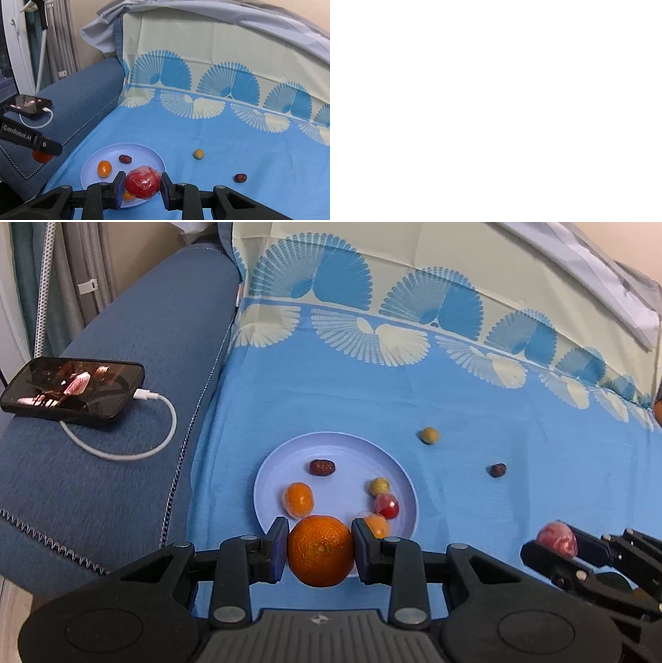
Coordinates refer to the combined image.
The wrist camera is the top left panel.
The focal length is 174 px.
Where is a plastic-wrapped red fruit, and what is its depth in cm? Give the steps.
Position in the image: (144, 184)
Edges: (140, 199), (146, 165)
Size in the image = √((146 - 140)² + (199 - 165)²) = 35 px
Real size ≈ 2.7 cm
Depth = focal length × real size / size in the image = 174 × 2.7 / 35 = 13.4 cm
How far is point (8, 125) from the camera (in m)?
0.122
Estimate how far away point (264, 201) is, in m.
0.304
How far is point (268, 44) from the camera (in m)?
0.490
